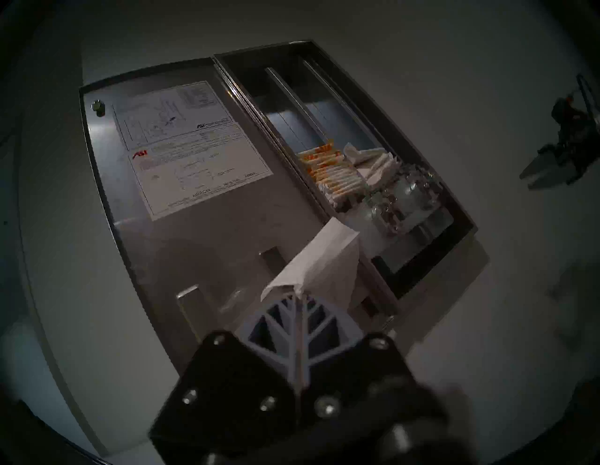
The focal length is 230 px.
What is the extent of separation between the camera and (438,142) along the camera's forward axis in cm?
61.0

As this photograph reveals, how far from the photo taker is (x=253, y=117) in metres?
0.436

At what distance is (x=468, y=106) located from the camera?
1.846 ft

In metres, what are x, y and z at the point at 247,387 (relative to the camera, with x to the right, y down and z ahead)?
(-0.015, 0.043, 0.060)

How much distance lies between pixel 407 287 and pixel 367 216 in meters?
0.145

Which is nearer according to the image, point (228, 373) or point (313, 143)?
point (228, 373)

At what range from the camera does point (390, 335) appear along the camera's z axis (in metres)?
0.393

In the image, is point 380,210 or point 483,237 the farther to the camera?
point 483,237

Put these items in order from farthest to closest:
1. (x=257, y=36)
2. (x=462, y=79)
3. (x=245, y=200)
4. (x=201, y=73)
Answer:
(x=257, y=36) → (x=462, y=79) → (x=201, y=73) → (x=245, y=200)

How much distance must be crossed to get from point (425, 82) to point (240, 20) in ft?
2.134

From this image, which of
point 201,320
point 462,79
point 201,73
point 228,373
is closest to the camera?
point 228,373

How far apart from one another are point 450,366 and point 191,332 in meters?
0.468

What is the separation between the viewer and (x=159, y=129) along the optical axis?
1.197 ft

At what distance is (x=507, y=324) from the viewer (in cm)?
45.8

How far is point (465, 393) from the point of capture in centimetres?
38.1

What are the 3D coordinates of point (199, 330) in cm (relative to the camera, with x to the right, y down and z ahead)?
(-12.6, 12.3, 27.4)

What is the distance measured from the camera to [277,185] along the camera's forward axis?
39.6 centimetres

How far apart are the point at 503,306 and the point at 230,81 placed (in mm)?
816

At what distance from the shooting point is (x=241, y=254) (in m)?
0.329

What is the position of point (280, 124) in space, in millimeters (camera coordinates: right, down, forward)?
(-45, -266, 542)

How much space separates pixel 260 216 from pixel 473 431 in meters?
0.618

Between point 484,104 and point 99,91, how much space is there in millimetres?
927

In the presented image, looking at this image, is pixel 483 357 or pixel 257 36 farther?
pixel 257 36
